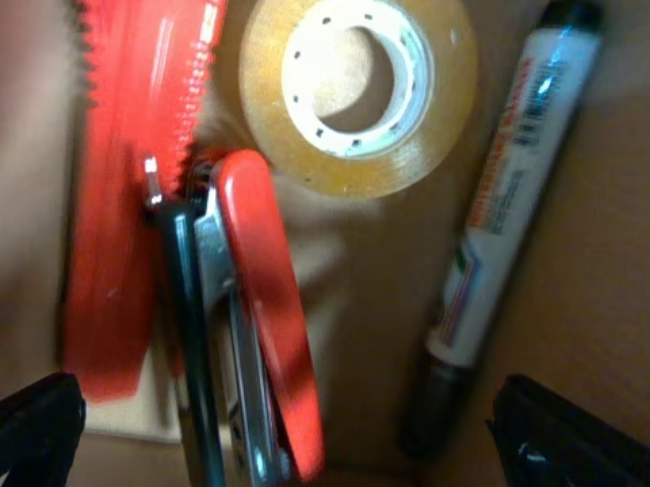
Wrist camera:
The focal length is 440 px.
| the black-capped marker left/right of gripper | right |
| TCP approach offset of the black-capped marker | 37 mm |
